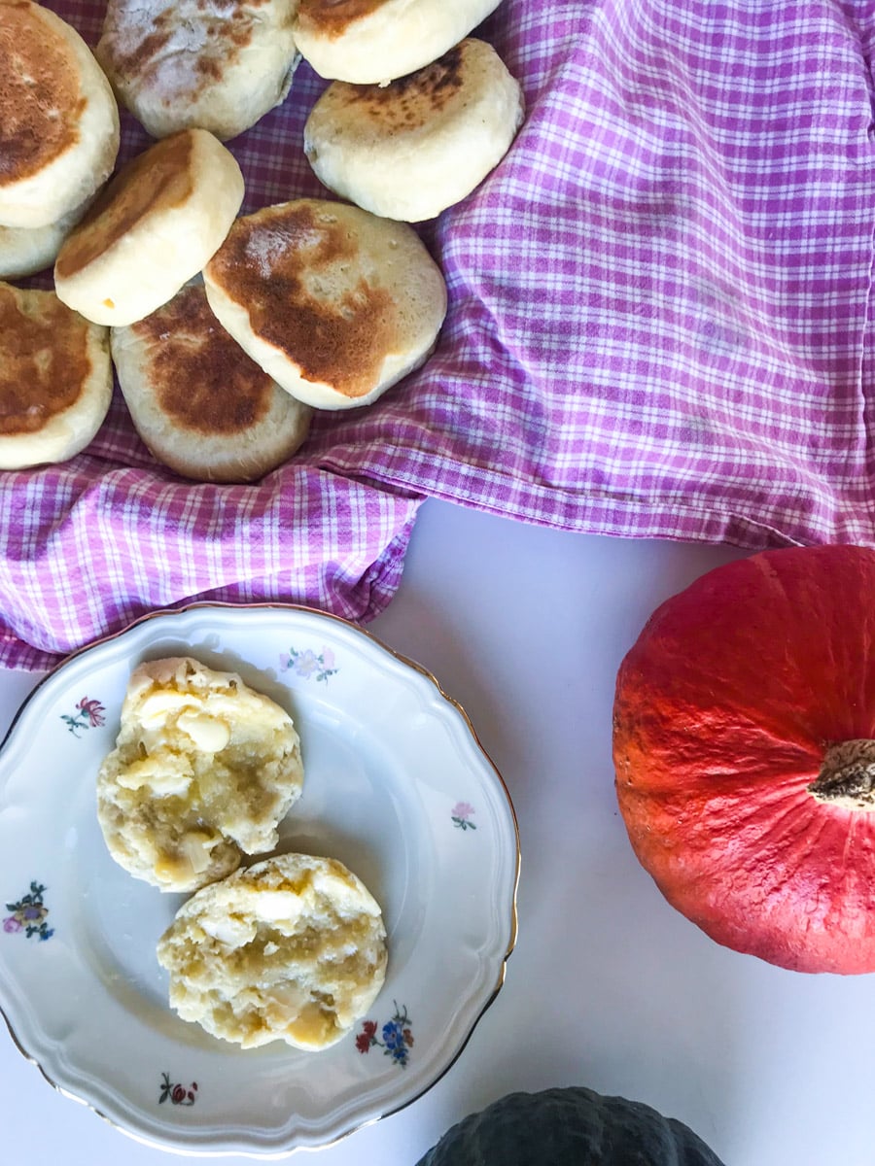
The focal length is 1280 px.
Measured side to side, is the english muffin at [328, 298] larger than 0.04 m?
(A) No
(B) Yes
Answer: B
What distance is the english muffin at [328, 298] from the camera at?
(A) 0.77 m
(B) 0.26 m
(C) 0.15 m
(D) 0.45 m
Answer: D
